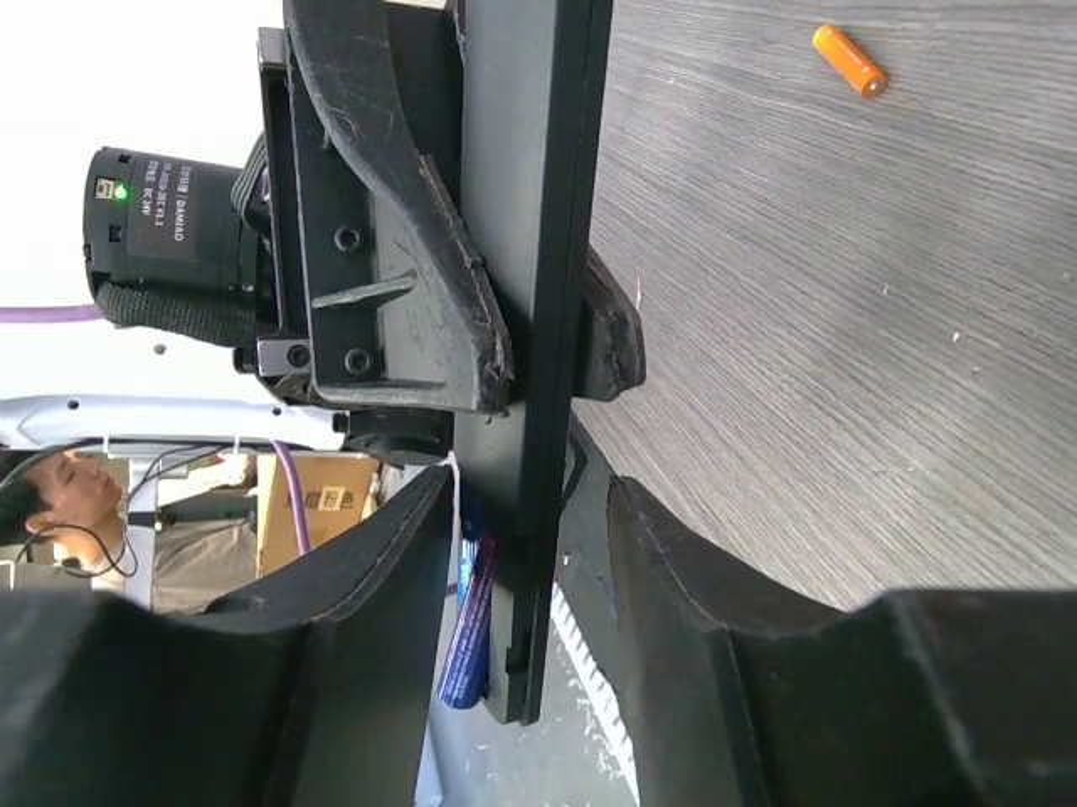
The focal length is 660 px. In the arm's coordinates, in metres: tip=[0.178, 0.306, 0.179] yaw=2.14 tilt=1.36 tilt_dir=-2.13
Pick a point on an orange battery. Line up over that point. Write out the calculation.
Orange battery: pixel (832, 42)
Where the gripper would land: (966, 504)
Offset right in the image ≈ -0.019 m
Offset up in the image ≈ 0.189 m
Image right, in the arm's axes = (cos(yaw), sin(yaw)) = (cos(2.14), sin(2.14)) = (-0.539, 0.842)
Image up, in the arm's axes = (-sin(yaw), cos(yaw)) = (-0.842, -0.539)
Move = offset right * image right + offset up * image up = -0.019 * (-0.539, 0.842) + 0.189 * (-0.842, -0.539) = (-0.149, -0.118) m
Goal = tip + move = (0.178, 0.306) + (-0.149, -0.118) = (0.029, 0.188) m
Length of the move = sqrt((-0.149)^2 + (-0.118)^2) = 0.190 m
Lined up before the move (within 0.02 m)? 0.190 >= 0.02, so no
